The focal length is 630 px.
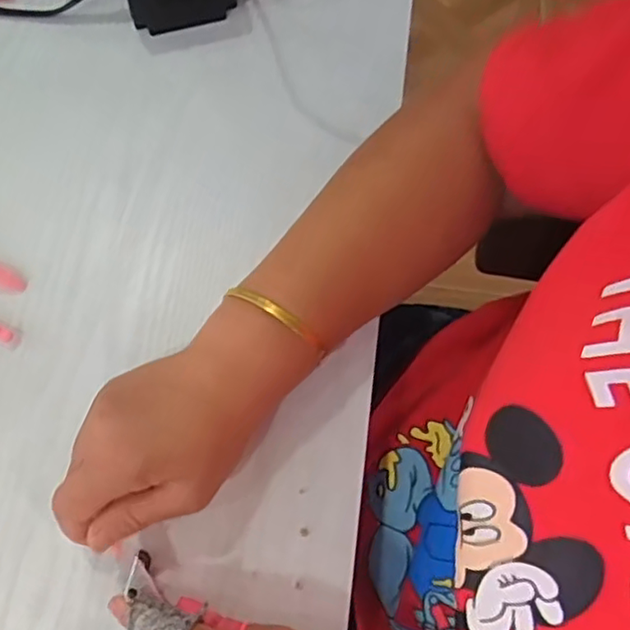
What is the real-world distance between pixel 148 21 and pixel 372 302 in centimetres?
27.4

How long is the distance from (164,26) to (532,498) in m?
0.39

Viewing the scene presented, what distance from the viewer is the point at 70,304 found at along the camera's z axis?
1.259 ft

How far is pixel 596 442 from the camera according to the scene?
264 mm

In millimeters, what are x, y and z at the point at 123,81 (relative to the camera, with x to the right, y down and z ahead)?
(-138, -167, 433)

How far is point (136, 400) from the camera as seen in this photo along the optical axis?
11.98 inches

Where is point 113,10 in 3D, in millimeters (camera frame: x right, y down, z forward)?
(-152, -227, 450)

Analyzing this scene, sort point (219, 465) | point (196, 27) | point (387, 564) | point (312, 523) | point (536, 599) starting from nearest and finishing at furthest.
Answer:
point (536, 599)
point (219, 465)
point (312, 523)
point (387, 564)
point (196, 27)

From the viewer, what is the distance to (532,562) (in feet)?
0.91

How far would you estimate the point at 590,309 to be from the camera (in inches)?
10.90

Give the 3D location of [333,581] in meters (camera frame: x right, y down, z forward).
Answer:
(0.008, 0.142, 0.338)

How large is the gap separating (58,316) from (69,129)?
136mm

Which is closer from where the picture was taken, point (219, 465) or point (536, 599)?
point (536, 599)

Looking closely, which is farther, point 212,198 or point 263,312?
point 212,198

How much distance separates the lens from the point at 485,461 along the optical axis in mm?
305

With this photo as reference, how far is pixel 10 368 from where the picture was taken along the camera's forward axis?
362 millimetres

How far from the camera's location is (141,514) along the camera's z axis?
30.0 centimetres

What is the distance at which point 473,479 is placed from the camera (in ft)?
1.00

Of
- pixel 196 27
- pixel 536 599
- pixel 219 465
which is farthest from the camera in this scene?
pixel 196 27

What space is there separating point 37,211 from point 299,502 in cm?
25.1

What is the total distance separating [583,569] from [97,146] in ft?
1.21

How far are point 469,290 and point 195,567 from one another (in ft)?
1.22
